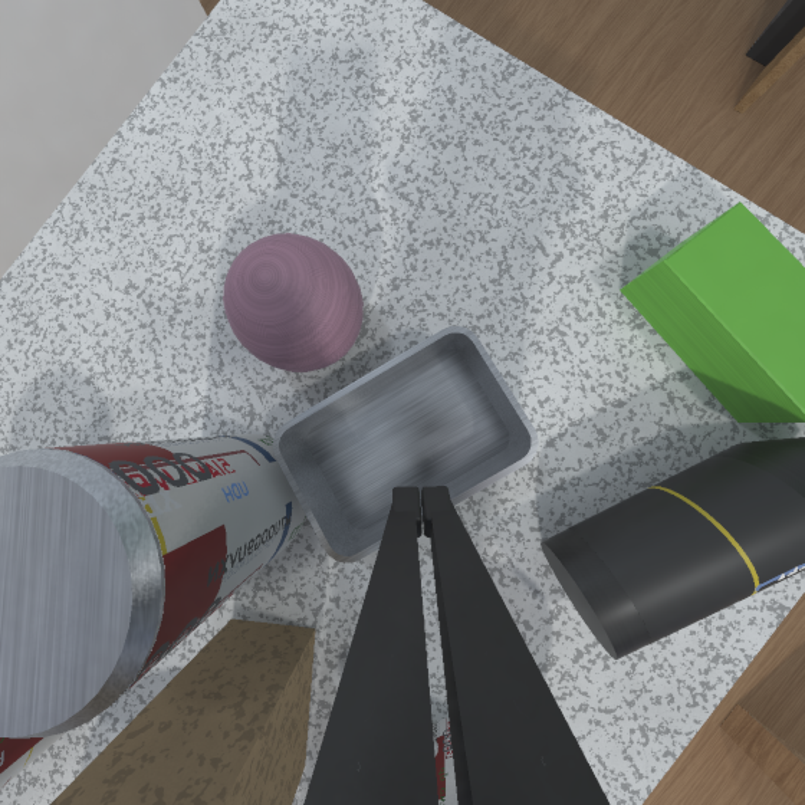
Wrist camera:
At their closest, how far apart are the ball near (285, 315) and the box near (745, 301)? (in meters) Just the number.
0.146
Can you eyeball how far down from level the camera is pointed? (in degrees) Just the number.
85
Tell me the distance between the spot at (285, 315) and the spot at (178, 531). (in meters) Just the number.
0.084
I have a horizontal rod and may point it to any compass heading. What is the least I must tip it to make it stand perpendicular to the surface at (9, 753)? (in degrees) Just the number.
1
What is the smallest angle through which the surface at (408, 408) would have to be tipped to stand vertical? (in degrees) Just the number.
90
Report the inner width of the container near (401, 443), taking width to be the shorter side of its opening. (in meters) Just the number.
0.068
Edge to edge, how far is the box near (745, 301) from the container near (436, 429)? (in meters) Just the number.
0.095
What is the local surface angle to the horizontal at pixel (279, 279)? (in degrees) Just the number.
9
